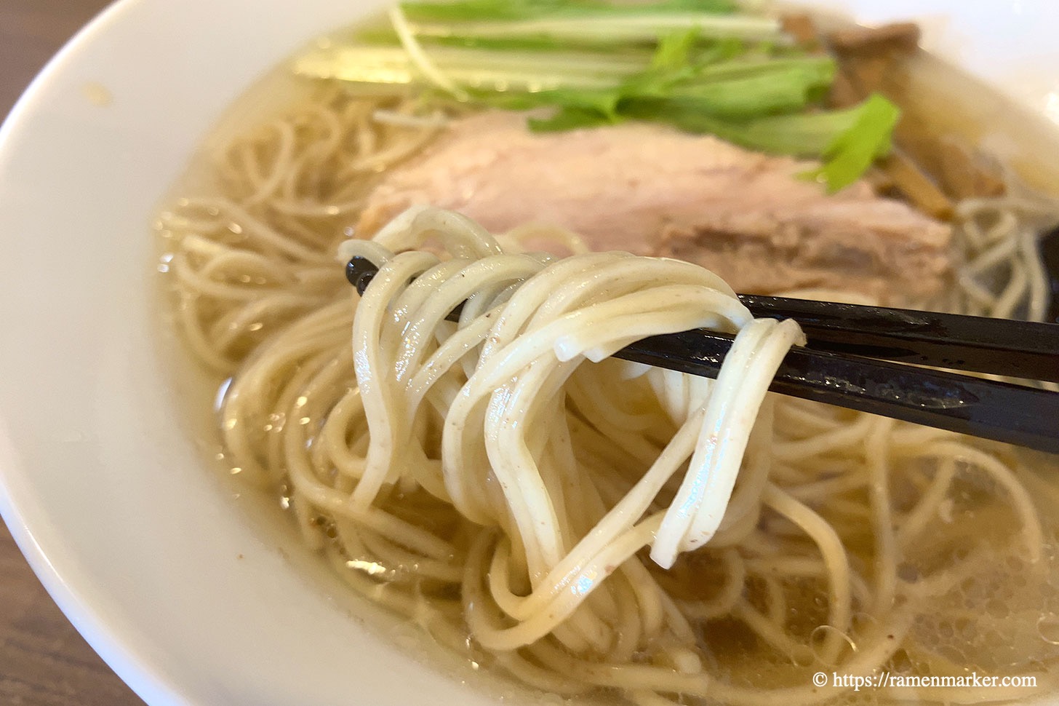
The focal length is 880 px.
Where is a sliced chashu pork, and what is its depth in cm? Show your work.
Pixel: (676, 206)
Opposite edges: (392, 172), (947, 252)
Size in the image = √((947 - 392)² + (252 - 172)²) = 561 px
True size ≈ 9.5 cm
Distance from the camera = focal length · true size / size in the image = 880 · 9.5 / 561 = 14.9 cm
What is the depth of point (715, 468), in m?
0.09
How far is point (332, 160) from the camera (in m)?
0.16
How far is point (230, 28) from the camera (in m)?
0.16
